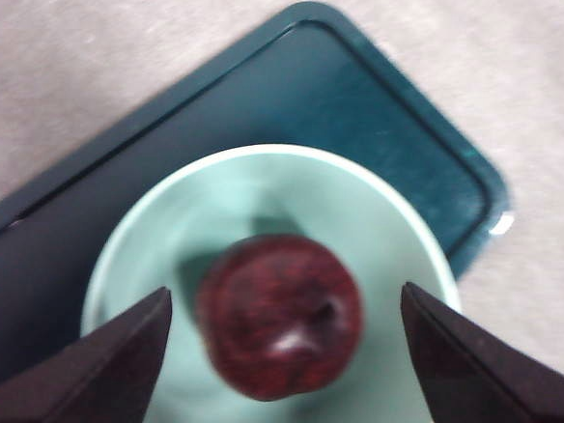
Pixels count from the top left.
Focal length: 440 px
[request] How far to the side of the end effector does the dark tray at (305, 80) lie? Report lengths in metres.
[reply] Right: 0.008 meters.
[request] Along the approach axis only, how far from the fingertips to the pale green bowl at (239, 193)? Report lengths in metres.
[reply] 0.068 meters.
[request] How far must the end effector travel sideways and vertically to aim directly at the pale green bowl? Report lengths in metres.
[reply] Left: 0.022 meters, then up: 0.005 meters.
[request] I'm the arm. In my wrist camera, how far is the dark tray above or below where I'm pointing? Report lengths in metres.
[reply] Up: 0.044 meters.
[request] In gripper-forward terms, how far away is the dark tray from the tips? Report lengths in metres.
[reply] 0.138 meters.
